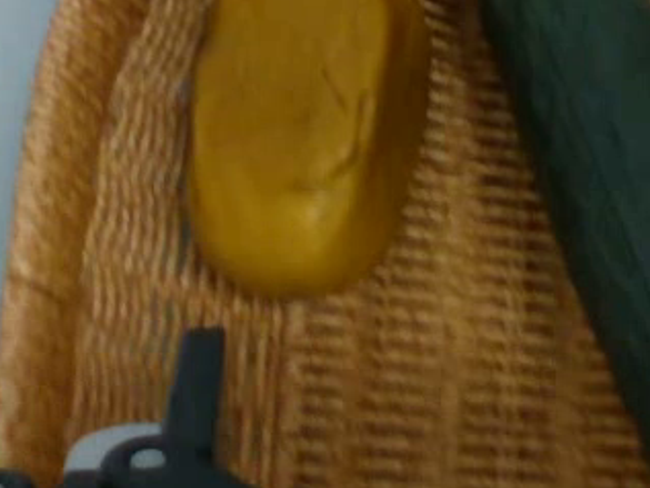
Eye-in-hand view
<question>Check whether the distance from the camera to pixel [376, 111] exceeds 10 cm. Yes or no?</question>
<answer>yes</answer>
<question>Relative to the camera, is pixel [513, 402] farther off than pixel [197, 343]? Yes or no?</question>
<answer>yes</answer>
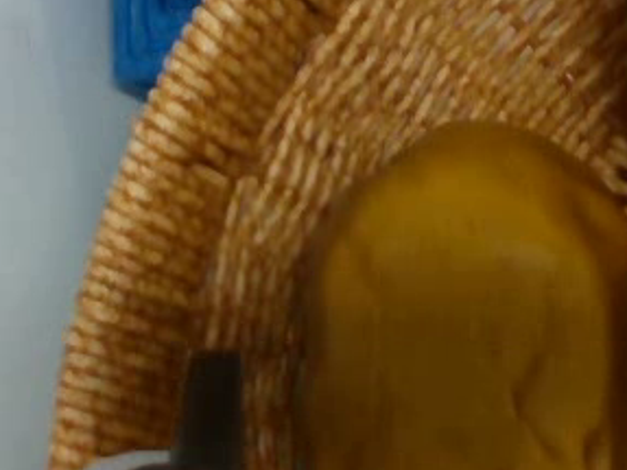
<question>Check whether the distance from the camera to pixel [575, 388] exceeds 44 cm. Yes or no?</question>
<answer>no</answer>
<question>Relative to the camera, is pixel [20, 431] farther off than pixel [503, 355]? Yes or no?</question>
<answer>yes</answer>
